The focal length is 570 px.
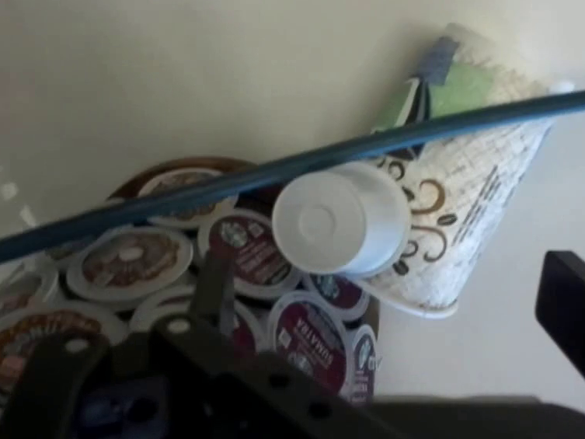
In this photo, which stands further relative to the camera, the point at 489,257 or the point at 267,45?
the point at 489,257

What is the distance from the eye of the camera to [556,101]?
220mm

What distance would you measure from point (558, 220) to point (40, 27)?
0.304m

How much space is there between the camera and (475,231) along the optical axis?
0.246 metres

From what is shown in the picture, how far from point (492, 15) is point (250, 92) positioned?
0.126 m

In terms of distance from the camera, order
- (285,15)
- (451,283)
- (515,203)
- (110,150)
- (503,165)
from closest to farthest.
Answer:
(503,165), (451,283), (285,15), (515,203), (110,150)

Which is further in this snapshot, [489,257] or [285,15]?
[489,257]

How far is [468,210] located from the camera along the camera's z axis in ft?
0.784

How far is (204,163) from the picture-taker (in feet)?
1.036

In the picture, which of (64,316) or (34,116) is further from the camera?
(34,116)

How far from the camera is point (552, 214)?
30.7 centimetres

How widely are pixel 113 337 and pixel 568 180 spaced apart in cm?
23.6

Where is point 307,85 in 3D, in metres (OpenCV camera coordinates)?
(0.008, -0.071, 0.300)

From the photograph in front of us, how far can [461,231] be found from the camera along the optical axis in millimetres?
242

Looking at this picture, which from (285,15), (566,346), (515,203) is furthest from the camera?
(515,203)

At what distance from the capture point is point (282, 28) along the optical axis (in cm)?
29.1

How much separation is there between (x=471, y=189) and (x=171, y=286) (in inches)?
5.00

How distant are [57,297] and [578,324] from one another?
0.173 metres

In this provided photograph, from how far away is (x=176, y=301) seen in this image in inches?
8.22

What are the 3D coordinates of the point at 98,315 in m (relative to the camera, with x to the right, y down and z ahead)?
(-0.069, 0.034, 0.203)

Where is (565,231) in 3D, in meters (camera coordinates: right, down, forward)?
(0.146, 0.007, 0.309)

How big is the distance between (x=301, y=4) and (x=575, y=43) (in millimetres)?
130

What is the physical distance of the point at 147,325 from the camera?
198 millimetres
